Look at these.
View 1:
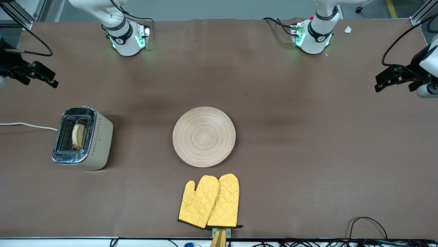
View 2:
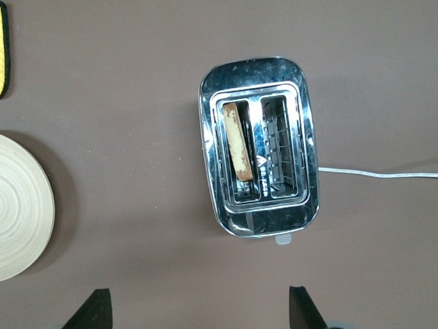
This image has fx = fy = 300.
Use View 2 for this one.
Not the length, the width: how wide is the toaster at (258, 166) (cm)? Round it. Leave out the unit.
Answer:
16
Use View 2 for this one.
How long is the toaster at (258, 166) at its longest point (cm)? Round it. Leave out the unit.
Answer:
24
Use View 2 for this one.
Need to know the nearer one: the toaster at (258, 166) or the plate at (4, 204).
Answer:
toaster
